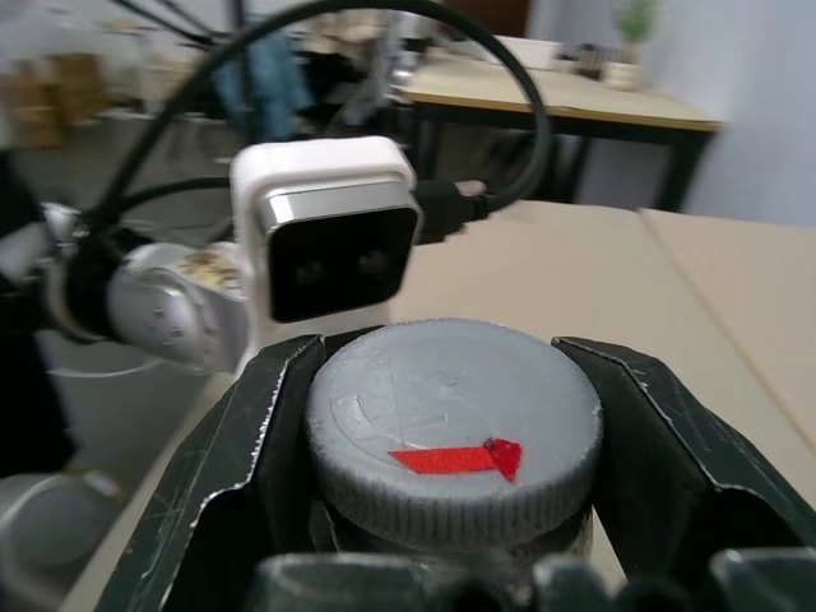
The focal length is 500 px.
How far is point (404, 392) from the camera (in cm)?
7.8
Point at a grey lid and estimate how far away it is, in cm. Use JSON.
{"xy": [446, 383], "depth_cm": 8.0}
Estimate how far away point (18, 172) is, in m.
0.28
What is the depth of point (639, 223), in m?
0.63
